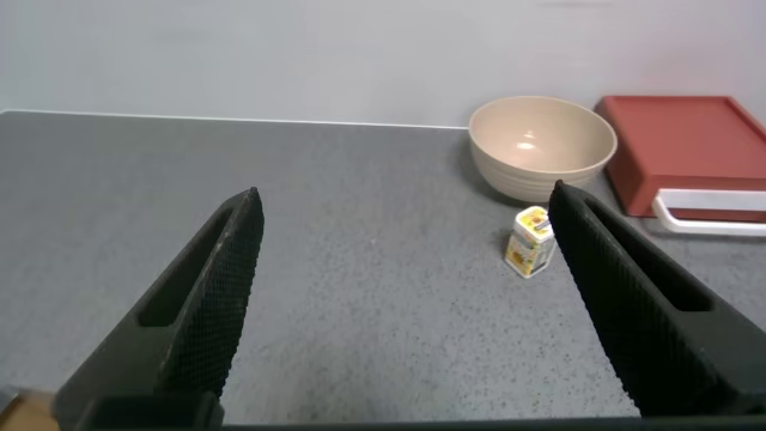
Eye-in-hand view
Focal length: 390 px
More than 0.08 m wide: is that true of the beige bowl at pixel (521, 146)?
yep

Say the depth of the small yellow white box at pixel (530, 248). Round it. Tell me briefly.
Close to 0.45 m.

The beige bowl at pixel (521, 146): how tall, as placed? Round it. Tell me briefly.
It stands 0.10 m high.

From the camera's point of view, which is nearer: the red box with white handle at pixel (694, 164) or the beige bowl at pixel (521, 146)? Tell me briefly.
the red box with white handle

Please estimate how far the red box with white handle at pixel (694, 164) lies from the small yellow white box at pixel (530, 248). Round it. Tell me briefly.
~0.27 m

